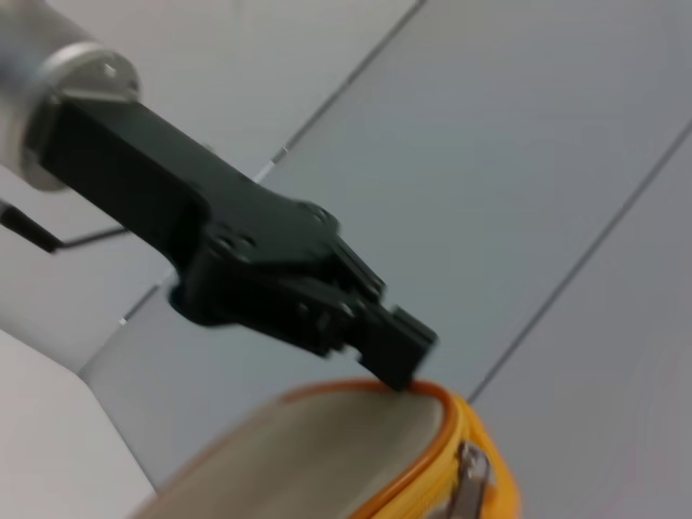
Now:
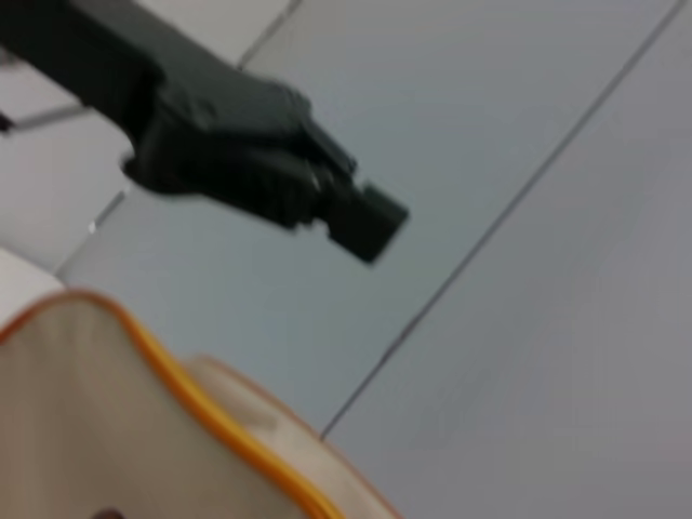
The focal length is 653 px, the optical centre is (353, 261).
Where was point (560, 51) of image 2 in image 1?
[584, 166]
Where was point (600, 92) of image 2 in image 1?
[625, 208]
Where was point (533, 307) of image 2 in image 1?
[562, 424]
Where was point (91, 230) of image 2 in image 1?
[121, 323]
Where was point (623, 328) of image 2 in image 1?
[656, 450]
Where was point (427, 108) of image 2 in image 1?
[453, 216]
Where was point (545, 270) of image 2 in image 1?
[574, 385]
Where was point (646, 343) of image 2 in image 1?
[679, 467]
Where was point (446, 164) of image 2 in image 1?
[471, 272]
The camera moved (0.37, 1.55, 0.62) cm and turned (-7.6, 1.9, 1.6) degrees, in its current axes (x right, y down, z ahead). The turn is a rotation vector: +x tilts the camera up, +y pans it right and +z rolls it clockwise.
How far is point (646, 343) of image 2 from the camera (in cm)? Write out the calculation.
Match in image 1: (679, 467)
Lens distortion: small
With the camera's turn undone = (679, 467) rotated by (7.6, -1.9, -1.6) degrees = (647, 364)
Parallax in y = 364 - 343 = 21 px
Pixels from centre = 364 - 261 = 103 px
Depth = (focal length * move down - pixels from centre * move ahead) / parallax = (653 * 1.55 - 103 * 0.62) / 21 = (1012.15 - 63.86) / 21 = 948.29 / 21 = 45.2 cm
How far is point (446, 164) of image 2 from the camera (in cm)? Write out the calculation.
Match in image 1: (471, 272)
Lens distortion: small
With the camera's turn undone = (471, 272) rotated by (7.6, -1.9, -1.6) degrees = (449, 182)
Parallax in y = 182 - 164 = 18 px
Pixels from centre = 182 - 261 = -79 px
Depth = (focal length * move down - pixels from centre * move ahead) / parallax = (653 * 1.55 - (-79) * 0.62) / 18 = (1012.15 - (-48.98)) / 18 = 1061.13 / 18 = 59.0 cm
